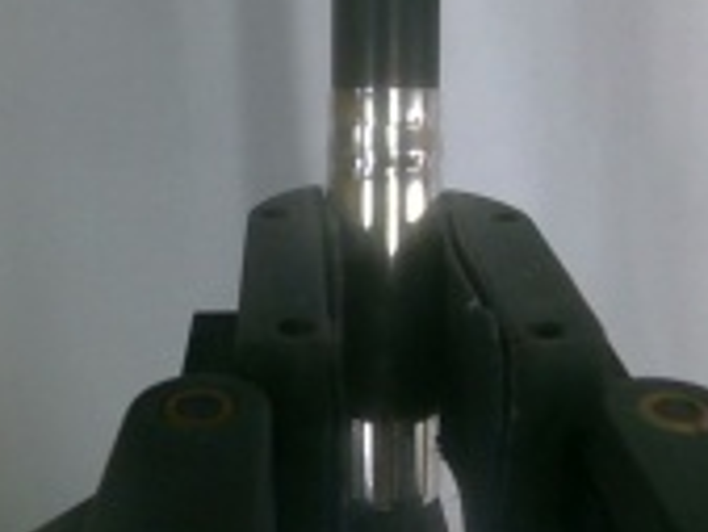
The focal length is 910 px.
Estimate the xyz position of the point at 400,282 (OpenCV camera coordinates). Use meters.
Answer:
(0.004, 0.002, 0.091)

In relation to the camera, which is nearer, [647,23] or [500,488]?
[500,488]

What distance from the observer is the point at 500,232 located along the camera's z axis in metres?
0.094

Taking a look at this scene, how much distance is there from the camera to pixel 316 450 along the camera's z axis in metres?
0.074

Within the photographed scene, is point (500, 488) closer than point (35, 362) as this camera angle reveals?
Yes

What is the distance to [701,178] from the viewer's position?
0.174 meters

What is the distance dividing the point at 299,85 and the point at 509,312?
0.346 feet

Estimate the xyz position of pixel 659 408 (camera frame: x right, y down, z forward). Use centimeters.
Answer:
(2.3, 1.1, 7.1)

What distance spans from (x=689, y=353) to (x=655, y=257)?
0.74 inches

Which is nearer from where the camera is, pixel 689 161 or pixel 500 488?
pixel 500 488

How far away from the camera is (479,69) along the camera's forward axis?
0.174 m

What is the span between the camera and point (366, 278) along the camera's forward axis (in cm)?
9.1

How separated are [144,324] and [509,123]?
8.0 centimetres

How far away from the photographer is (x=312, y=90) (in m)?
0.174

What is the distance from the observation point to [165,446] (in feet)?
0.215

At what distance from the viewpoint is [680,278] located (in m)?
0.174

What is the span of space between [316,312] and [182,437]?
17mm

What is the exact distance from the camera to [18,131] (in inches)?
6.87

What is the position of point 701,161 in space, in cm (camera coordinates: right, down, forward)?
(6.5, -2.0, 17.3)

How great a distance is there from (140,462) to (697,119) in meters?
0.142
